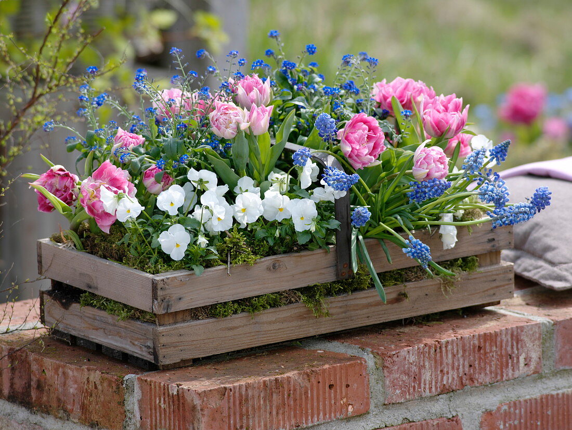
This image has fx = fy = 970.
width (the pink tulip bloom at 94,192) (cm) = 6
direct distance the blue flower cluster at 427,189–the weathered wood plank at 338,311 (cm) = 19
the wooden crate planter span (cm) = 55
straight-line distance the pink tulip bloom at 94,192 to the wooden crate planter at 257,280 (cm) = 21
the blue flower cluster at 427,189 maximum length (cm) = 5
